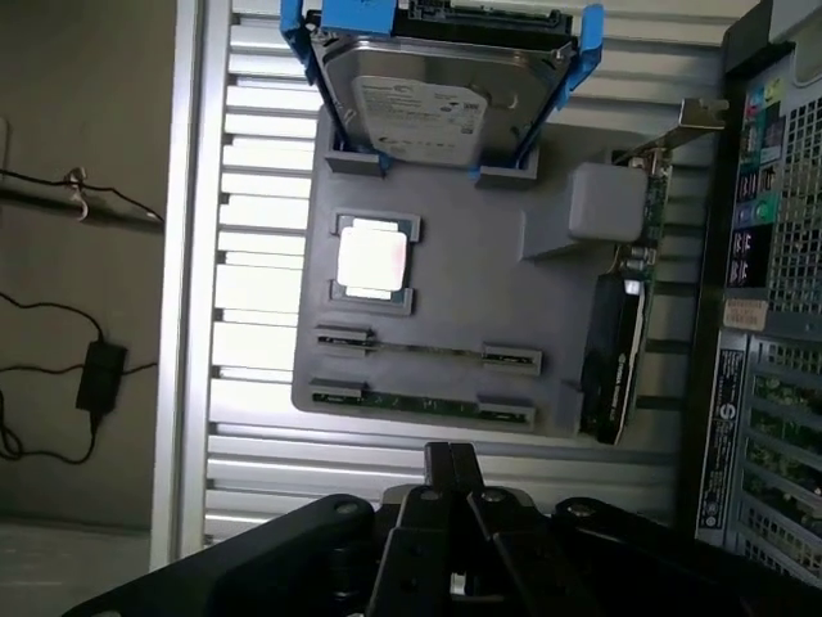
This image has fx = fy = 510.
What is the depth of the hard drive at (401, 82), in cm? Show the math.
Real span ≈ 11.2 cm
Edges: (309, 79), (574, 88)
Apparent span = √((574 − 309)² + (88 − 79)²) = 265 px
Distance = focal length × real span / apparent span = 510 × 11.2 / 265 = 21.6 cm
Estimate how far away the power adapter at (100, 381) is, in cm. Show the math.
Real span ≈ 19.2 cm
Edges: (92, 418), (109, 343)
Apparent span = √((109 − 92)² + (418 − 343)²) = 77 px
Distance = focal length × real span / apparent span = 510 × 19.2 / 77 = 127.2 cm
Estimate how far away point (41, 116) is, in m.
1.215
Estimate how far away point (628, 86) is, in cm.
33.5
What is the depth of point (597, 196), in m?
0.195
